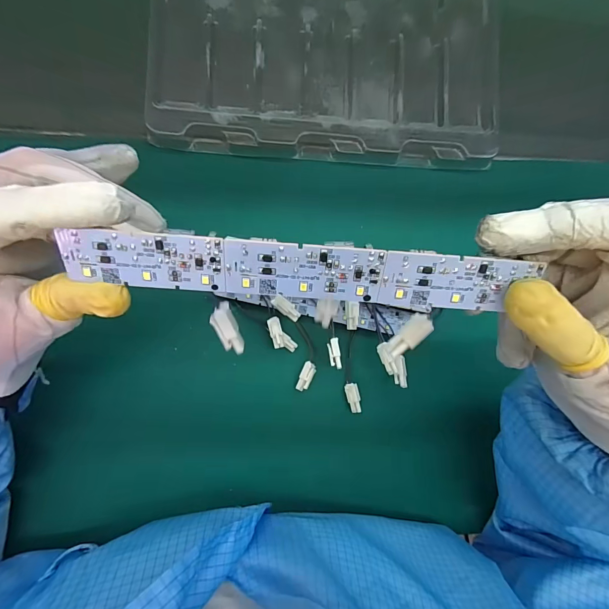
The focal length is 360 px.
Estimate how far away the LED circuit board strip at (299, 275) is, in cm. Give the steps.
Edges: (55, 238), (541, 275)
Physical size ~ 19.8 cm
Size in pixels = sqrt((541 - 55)**2 + (275 - 238)**2) = 487 px
Distance = focal length * physical size / size in pixels = 360 * 19.8 / 487 = 14.6 cm
